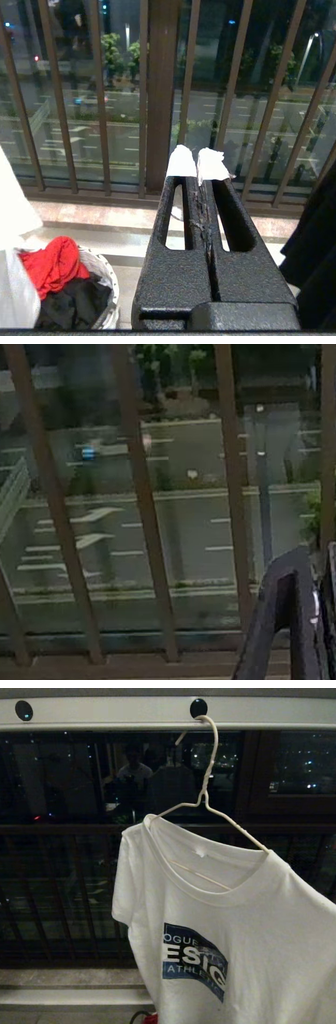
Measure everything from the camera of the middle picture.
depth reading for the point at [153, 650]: 115.8 centimetres
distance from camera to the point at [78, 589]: 110.2 centimetres
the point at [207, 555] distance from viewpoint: 105.6 centimetres
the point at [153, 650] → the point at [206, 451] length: 37.5 centimetres
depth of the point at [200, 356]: 89.0 centimetres
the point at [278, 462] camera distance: 95.4 centimetres
